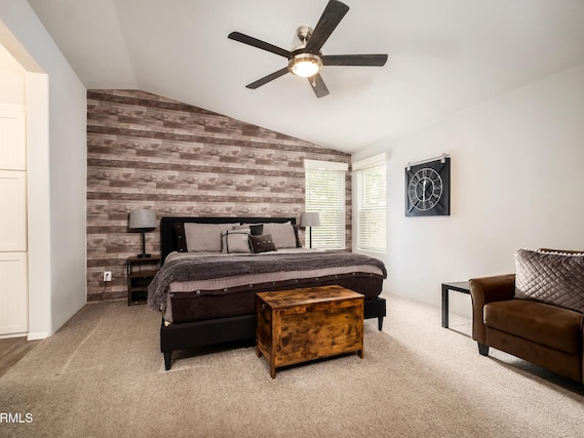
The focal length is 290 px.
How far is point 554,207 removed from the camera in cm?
277

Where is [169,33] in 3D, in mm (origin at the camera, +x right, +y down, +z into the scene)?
(-1263, -1918, 2986)

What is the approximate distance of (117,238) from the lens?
4306 millimetres

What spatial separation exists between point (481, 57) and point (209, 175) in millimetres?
3825

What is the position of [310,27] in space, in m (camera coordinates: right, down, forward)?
(0.16, -1.72, 2.60)

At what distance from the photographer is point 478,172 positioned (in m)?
3.43

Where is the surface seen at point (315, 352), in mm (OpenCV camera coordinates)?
(184, 1044, 2281)

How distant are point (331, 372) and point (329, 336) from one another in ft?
0.84

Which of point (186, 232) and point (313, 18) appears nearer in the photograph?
point (313, 18)

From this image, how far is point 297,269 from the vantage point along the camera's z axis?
2798 mm

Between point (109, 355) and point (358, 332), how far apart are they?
2.17m

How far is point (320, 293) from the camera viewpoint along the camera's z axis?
2508mm

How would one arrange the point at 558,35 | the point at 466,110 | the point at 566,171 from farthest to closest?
the point at 466,110 → the point at 566,171 → the point at 558,35

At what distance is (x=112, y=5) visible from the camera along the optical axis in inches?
106

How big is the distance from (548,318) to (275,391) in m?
1.99

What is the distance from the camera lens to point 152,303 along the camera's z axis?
7.93 ft

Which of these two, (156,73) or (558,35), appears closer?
(558,35)

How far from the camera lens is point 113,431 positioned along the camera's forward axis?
1.60 metres

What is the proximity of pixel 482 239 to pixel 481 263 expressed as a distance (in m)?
0.27

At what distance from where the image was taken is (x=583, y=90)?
8.45 feet

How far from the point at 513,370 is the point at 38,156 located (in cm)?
467

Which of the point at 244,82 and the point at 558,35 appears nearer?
the point at 558,35

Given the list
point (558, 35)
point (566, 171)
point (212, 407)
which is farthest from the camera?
point (566, 171)
